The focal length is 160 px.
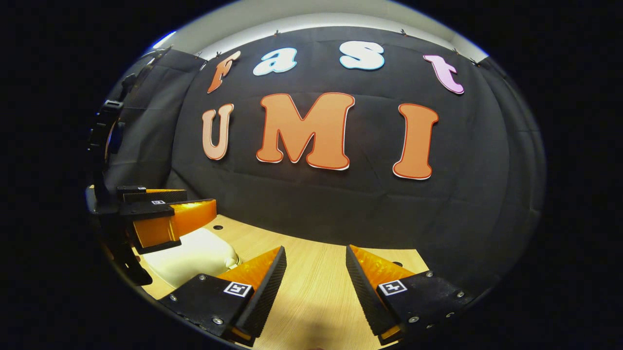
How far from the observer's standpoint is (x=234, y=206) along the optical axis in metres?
0.696

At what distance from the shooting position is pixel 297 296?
0.317 m

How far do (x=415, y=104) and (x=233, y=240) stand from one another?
0.924 meters

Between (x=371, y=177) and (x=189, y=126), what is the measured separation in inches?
39.65

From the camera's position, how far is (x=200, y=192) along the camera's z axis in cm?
75.0

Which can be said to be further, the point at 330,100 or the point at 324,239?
the point at 324,239

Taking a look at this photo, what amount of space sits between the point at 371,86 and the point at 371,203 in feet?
1.512

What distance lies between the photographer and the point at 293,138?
0.519 metres

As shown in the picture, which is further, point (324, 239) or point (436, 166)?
point (324, 239)

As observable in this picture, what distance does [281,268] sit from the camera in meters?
0.118

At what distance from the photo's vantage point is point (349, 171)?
502mm

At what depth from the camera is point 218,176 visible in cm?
67.0

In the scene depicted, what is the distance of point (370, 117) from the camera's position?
1.439ft

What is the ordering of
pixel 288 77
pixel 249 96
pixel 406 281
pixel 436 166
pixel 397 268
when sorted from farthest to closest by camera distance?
pixel 249 96 → pixel 288 77 → pixel 436 166 → pixel 397 268 → pixel 406 281

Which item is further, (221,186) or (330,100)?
(221,186)

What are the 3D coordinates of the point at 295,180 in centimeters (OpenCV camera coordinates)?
(-6.5, 0.2, 56.4)

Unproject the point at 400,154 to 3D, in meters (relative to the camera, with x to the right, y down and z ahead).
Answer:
(0.280, -0.093, 0.443)

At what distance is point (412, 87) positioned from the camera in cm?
36.6

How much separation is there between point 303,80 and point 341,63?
163mm

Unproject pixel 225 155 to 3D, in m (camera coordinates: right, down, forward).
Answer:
(-0.402, -0.129, 0.624)

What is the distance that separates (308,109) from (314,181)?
0.286m

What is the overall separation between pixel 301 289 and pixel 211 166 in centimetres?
72.6

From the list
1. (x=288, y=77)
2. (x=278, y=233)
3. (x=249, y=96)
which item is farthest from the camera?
(x=278, y=233)
